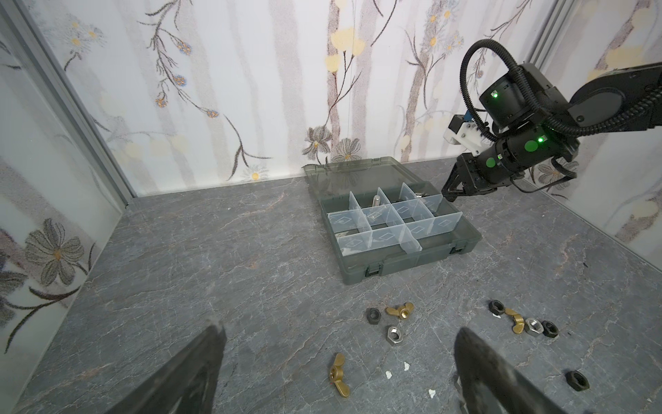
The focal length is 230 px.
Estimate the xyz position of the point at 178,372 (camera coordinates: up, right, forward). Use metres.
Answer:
(-0.046, -0.047, 0.067)

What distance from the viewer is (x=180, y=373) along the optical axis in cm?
6.8

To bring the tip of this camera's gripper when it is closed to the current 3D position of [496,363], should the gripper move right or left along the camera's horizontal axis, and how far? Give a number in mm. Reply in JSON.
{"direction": "right", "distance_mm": 50}

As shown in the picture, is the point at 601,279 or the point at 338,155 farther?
the point at 338,155

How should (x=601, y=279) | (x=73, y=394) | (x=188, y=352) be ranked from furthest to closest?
(x=601, y=279), (x=73, y=394), (x=188, y=352)

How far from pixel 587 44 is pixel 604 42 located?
0.036 m

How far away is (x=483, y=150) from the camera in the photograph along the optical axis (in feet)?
1.309

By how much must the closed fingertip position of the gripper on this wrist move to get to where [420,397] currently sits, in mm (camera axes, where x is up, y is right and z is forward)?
(-193, 110, 216)

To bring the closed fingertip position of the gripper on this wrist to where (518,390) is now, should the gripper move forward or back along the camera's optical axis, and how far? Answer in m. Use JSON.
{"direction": "back", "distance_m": 0.031}

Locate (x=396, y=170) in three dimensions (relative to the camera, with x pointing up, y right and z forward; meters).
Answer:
(0.101, 0.185, 0.736)

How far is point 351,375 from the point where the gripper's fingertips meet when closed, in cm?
29.0

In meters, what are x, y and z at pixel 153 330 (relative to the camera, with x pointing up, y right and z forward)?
(-0.182, -0.285, 0.354)

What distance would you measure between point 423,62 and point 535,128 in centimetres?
44.3

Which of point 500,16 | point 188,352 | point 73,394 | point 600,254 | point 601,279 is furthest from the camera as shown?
point 500,16

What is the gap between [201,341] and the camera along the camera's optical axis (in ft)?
0.259

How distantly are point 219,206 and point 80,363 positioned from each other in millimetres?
325

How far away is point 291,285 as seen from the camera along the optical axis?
16.61 inches

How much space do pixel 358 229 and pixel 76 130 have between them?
0.610 metres

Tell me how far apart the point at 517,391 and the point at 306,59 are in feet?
2.088

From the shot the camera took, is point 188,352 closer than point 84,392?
Yes

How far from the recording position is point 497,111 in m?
0.332

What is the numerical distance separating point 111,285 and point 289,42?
57.3 cm

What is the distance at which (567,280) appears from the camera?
0.461 m

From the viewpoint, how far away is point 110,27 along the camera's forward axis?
0.425 metres

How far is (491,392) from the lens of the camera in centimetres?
7.2

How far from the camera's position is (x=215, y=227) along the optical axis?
1.697 feet
